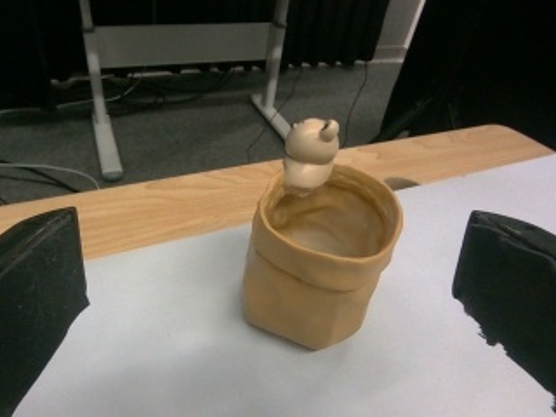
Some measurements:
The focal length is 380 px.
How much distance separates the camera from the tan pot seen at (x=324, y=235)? approx. 9.1 in
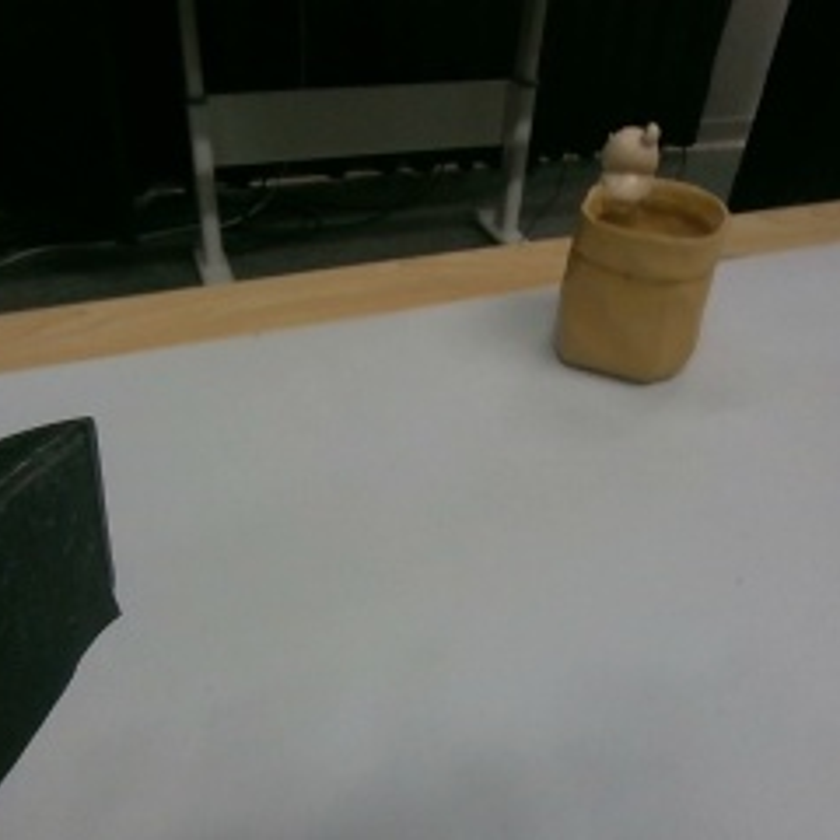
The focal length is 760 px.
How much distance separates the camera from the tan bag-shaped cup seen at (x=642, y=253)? approx. 13.1 in
